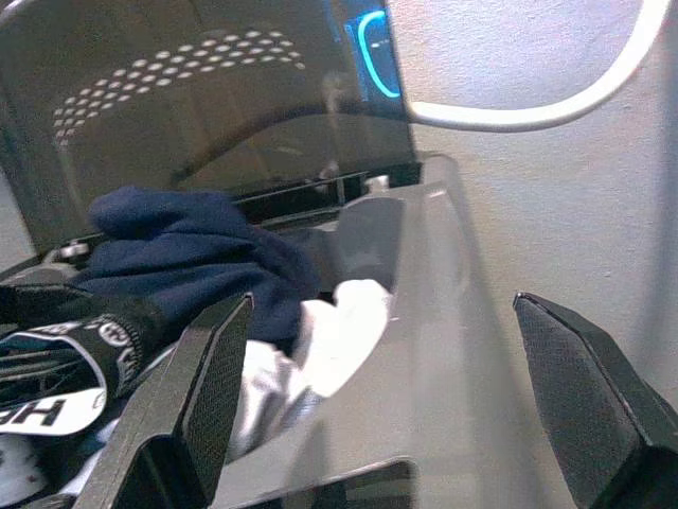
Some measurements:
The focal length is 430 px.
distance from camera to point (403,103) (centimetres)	35.6
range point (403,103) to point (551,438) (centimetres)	30.9
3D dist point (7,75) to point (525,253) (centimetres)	62.1
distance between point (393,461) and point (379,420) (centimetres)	1.6
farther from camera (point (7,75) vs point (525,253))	point (525,253)
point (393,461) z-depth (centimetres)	10.5
